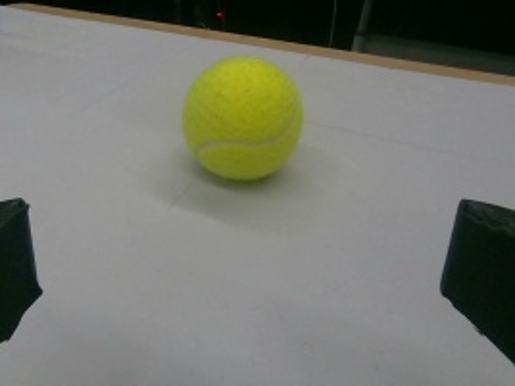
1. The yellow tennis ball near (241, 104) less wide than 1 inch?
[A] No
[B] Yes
A
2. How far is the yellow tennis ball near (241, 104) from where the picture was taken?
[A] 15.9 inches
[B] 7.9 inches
B
